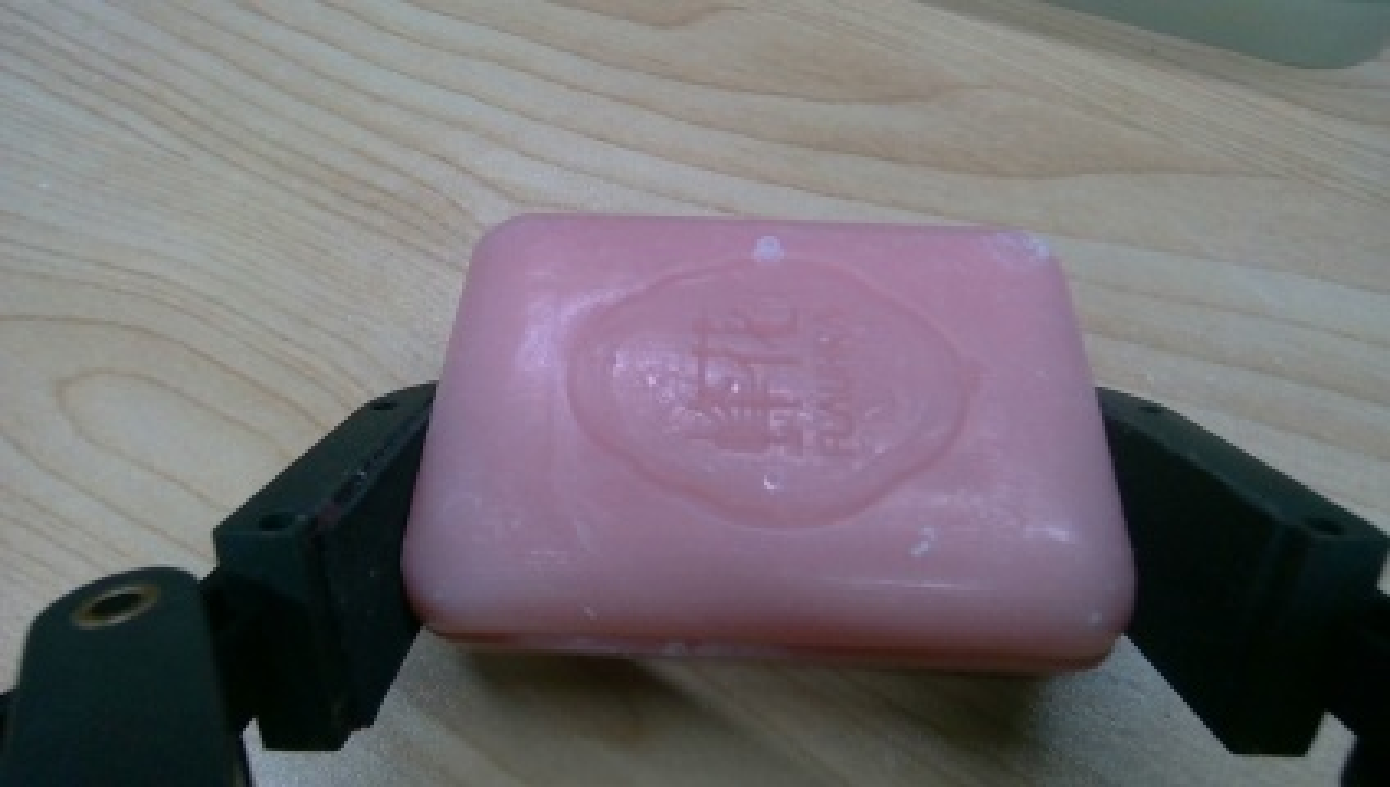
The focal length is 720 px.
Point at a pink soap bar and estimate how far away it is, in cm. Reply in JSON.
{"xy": [768, 457], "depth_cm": 7.2}
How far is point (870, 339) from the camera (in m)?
0.078
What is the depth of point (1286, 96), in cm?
14.0
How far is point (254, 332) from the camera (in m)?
0.116
